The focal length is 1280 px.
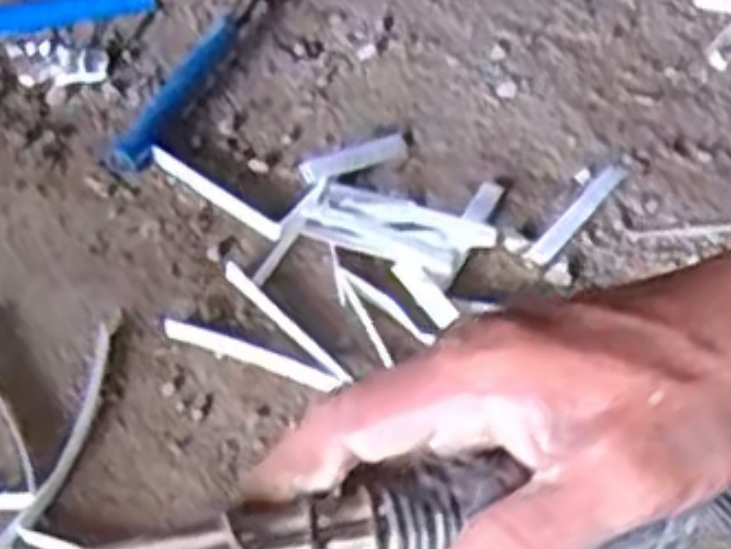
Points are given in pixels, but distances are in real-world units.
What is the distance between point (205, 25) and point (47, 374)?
0.31 m

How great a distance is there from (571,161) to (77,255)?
287 mm

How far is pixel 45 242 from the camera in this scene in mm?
697

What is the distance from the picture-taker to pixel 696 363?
0.33m

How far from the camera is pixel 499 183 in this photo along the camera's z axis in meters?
0.74

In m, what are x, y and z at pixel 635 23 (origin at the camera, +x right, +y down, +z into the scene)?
(0.174, -0.163, 0.858)

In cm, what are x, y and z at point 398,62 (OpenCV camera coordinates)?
(1.9, -13.4, 82.7)

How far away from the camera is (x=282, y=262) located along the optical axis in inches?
27.18

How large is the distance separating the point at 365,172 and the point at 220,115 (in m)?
0.11

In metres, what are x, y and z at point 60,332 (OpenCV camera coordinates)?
(-0.160, 0.030, 0.659)

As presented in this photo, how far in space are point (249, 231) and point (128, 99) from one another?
0.14 metres

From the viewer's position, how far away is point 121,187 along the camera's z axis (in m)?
0.73

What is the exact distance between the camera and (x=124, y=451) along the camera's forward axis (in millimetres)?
609

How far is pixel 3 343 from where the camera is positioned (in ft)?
2.13

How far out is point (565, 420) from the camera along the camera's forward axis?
0.33 metres

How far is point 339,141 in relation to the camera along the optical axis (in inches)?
30.05

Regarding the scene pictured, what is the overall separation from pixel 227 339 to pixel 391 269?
0.10m
